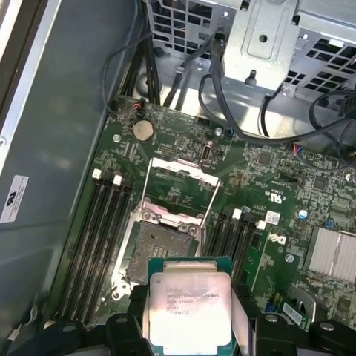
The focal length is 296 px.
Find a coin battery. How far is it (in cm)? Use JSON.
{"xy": [142, 131], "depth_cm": 28.7}
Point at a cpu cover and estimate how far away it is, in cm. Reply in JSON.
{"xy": [187, 169], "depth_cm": 24.1}
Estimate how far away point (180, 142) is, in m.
0.29
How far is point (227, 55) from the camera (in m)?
0.21
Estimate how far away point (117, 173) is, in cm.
29.0
